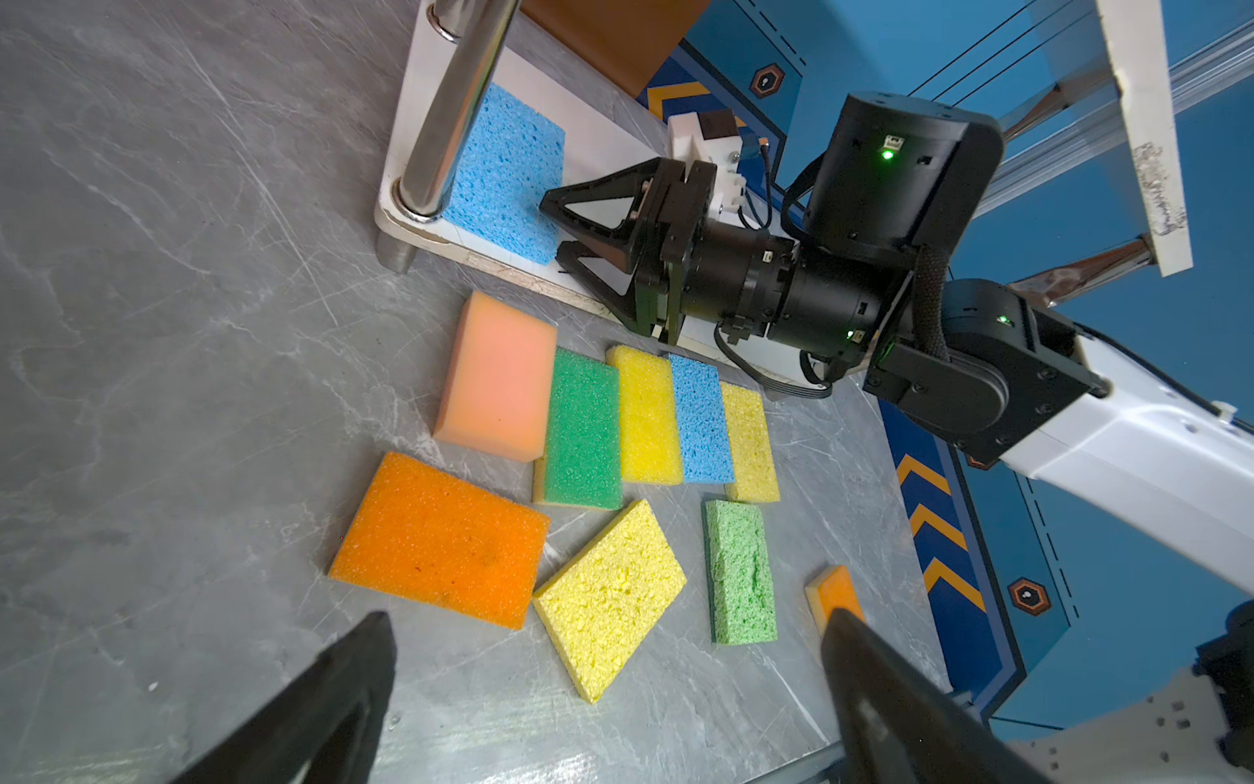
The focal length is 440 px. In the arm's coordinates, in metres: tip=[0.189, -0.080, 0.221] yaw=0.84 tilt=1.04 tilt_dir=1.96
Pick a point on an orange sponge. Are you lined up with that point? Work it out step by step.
Orange sponge: at (446, 545)
Where the gripper would land, going straight down: (380, 613)
Offset right in the image ≈ 0.025 m
Offset up in the image ≈ 0.034 m
Image right, in the arm's axes = (cos(yaw), sin(yaw)) = (cos(0.84), sin(0.84)) = (0.667, 0.745)
Image up, in the arm's axes = (-sin(yaw), cos(yaw)) = (-0.745, 0.667)
Move = offset right × image right + offset up × image up = 0.025 × (0.667, 0.745) + 0.034 × (-0.745, 0.667) = (-0.009, 0.041) m
Goal = tip + move = (0.189, -0.080) + (-0.009, 0.041) = (0.180, -0.039) m
Distance to move = √((-0.009)² + 0.041²) = 0.042 m
Lined up (within 0.02 m)? 0.042 ≥ 0.02, so no
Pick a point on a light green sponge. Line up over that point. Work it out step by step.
Light green sponge: at (742, 592)
Where the gripper would land, going straight down: (380, 613)
Offset right in the image ≈ 0.302 m
Offset up in the image ≈ 0.009 m
Image right, in the arm's axes = (cos(yaw), sin(yaw)) = (cos(0.84), sin(0.84)) = (0.667, 0.745)
Image up, in the arm's axes = (-sin(yaw), cos(yaw)) = (-0.745, 0.667)
Move = offset right × image right + offset up × image up = 0.302 × (0.667, 0.745) + 0.009 × (-0.745, 0.667) = (0.195, 0.231) m
Goal = tip + move = (0.189, -0.080) + (0.195, 0.231) = (0.384, 0.151) m
Distance to move = √(0.195² + 0.231²) = 0.302 m
Lined up before the move (within 0.02 m)? 0.302 ≥ 0.02, so no
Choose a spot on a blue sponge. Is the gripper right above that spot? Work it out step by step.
Blue sponge: at (511, 156)
Where the gripper would land, going straight down: (380, 613)
Offset right in the image ≈ 0.016 m
Offset up in the image ≈ 0.272 m
Image right, in the arm's axes = (cos(yaw), sin(yaw)) = (cos(0.84), sin(0.84)) = (0.667, 0.745)
Image up, in the arm's axes = (-sin(yaw), cos(yaw)) = (-0.745, 0.667)
Move = offset right × image right + offset up × image up = 0.016 × (0.667, 0.745) + 0.272 × (-0.745, 0.667) = (-0.192, 0.193) m
Goal = tip + move = (0.189, -0.080) + (-0.192, 0.193) = (-0.003, 0.113) m
Distance to move = √((-0.192)² + 0.193²) = 0.272 m
Lined up (within 0.02 m)? 0.272 ≥ 0.02, so no
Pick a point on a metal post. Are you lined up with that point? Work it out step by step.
Metal post: at (424, 186)
Where the gripper would land, going straight down: (380, 613)
Offset right in the image ≈ -0.034 m, ignoring height (the point only appears right of the landing spot because of the viewpoint)
Offset up in the image ≈ 0.210 m
Image right, in the arm's axes = (cos(yaw), sin(yaw)) = (cos(0.84), sin(0.84)) = (0.667, 0.745)
Image up, in the arm's axes = (-sin(yaw), cos(yaw)) = (-0.745, 0.667)
Move = offset right × image right + offset up × image up = -0.034 × (0.667, 0.745) + 0.210 × (-0.745, 0.667) = (-0.179, 0.115) m
Goal = tip + move = (0.189, -0.080) + (-0.179, 0.115) = (0.010, 0.035) m
Distance to move = √((-0.179)² + 0.115²) = 0.213 m
Lined up (within 0.02 m)? 0.213 ≥ 0.02, so no
